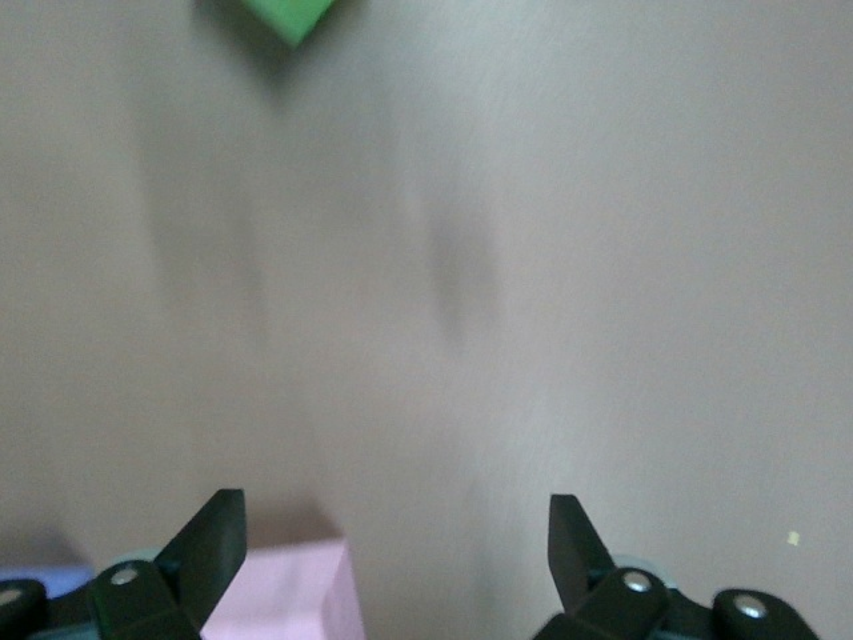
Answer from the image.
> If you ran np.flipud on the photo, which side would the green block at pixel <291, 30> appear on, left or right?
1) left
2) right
1
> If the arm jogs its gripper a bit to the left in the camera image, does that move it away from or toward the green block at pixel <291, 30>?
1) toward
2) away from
1
